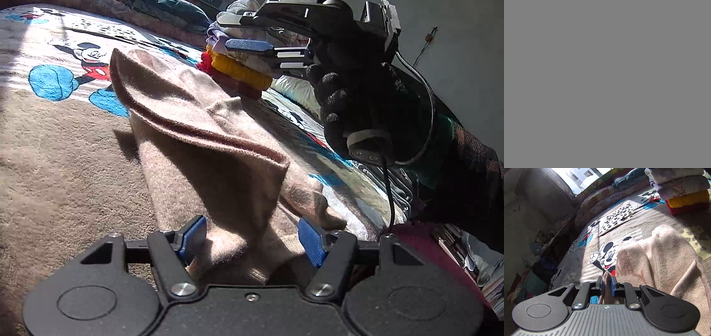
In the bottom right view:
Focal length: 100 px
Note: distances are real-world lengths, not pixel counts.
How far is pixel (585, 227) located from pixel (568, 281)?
80.3 cm.

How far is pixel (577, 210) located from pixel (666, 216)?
161.5 cm.

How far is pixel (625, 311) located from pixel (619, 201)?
109.2 cm.

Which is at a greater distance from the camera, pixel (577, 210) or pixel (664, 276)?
Pixel (577, 210).

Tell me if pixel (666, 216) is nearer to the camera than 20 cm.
Nope.

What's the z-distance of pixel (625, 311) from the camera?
5.3 cm.

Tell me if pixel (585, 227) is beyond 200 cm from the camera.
Nope.

